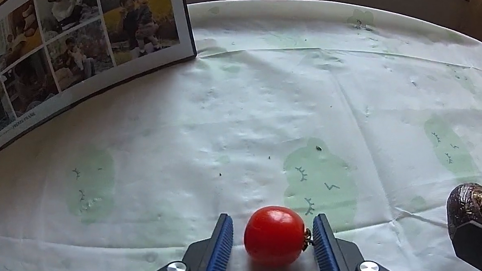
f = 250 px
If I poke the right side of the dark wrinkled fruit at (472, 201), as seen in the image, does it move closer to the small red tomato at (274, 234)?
yes

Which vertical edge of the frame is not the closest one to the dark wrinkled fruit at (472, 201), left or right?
left

